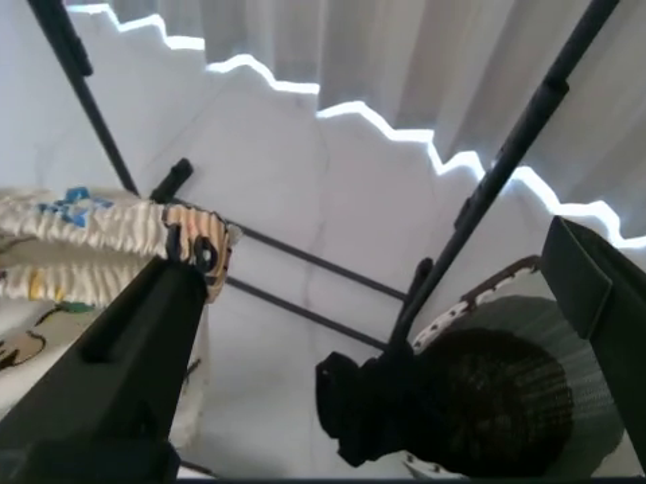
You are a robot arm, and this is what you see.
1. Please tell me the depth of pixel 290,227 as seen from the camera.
117.4 cm
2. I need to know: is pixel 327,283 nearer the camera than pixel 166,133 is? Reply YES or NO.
YES
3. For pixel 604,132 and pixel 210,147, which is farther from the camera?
pixel 210,147
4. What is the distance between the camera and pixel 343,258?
114.0 cm
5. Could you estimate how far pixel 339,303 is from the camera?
107.8 cm
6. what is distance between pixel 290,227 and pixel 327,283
18.6 cm
